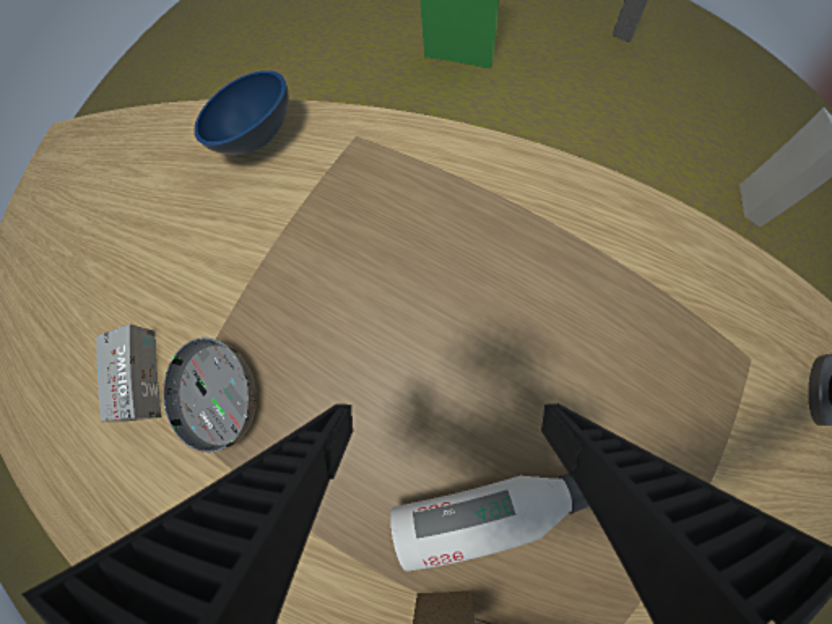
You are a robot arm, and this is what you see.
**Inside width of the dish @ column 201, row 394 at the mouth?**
around 9 centimetres

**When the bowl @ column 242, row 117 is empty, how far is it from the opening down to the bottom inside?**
around 5 centimetres

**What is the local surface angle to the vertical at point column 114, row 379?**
around 90°

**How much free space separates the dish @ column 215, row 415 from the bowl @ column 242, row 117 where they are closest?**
around 18 centimetres

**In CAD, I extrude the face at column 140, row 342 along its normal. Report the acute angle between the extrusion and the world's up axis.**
around 90°

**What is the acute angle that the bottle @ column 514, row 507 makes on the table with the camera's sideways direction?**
around 14°

